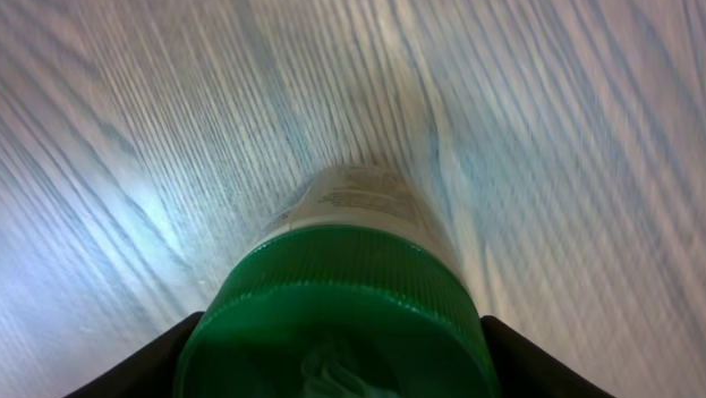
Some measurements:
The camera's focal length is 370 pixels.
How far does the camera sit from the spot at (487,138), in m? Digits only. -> 0.191
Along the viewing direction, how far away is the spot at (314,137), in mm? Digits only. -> 196
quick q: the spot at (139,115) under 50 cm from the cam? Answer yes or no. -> Yes
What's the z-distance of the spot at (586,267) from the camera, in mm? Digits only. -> 200
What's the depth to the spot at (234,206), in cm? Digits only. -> 20.6
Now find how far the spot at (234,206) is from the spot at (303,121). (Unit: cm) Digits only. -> 6.2
